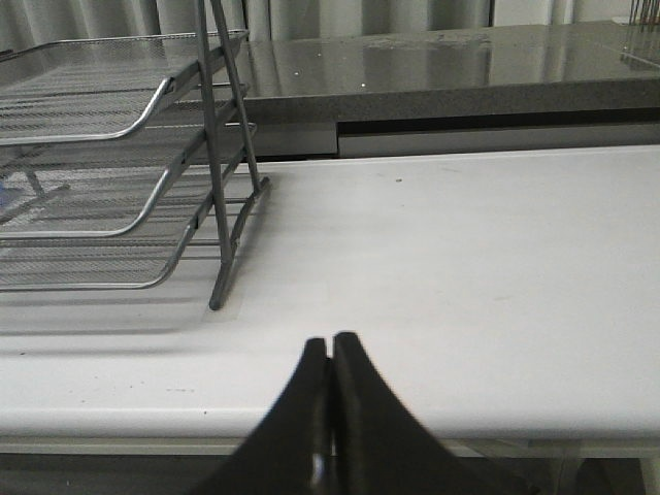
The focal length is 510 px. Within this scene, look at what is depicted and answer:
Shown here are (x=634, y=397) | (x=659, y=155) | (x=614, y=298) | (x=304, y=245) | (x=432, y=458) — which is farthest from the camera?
(x=659, y=155)

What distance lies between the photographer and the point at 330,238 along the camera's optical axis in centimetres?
54.3

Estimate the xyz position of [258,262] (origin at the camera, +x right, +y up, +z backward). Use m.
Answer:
(-0.069, -0.027, -0.509)

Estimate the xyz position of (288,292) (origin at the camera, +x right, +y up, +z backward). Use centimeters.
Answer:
(-3.5, -5.1, -45.9)

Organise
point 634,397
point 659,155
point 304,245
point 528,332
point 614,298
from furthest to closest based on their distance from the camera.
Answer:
point 659,155 → point 304,245 → point 614,298 → point 528,332 → point 634,397

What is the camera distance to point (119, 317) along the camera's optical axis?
1.452ft

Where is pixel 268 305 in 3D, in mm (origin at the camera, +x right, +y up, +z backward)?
(-51, -61, -444)

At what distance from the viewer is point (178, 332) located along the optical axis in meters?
0.420

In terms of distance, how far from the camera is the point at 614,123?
0.706 m

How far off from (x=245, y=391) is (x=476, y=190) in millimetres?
396

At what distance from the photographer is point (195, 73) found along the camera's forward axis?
0.431 meters

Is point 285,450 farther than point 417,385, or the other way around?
point 417,385

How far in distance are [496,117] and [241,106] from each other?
0.364 m

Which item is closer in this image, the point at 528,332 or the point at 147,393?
the point at 147,393

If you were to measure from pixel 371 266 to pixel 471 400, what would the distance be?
0.178 meters

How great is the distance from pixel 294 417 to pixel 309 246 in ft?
1.482

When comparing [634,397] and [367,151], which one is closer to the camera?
[634,397]

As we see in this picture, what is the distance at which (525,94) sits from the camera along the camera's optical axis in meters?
0.684

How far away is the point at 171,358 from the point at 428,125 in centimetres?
51.0

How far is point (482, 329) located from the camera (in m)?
0.399

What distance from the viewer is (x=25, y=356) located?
406mm

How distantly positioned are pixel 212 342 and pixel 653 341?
1.090 ft

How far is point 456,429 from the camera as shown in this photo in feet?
1.072
